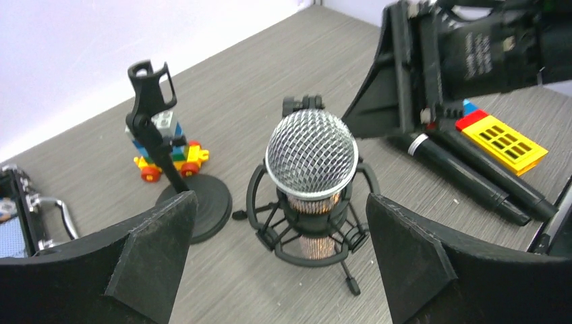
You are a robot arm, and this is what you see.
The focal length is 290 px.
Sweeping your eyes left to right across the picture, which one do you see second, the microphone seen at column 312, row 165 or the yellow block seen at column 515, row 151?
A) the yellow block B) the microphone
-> A
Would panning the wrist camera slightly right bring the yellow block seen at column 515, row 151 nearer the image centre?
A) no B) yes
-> B
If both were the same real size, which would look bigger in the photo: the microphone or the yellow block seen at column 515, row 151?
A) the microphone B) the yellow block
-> A
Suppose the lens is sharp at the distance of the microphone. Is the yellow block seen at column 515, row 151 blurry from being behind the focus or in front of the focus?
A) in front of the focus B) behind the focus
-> B
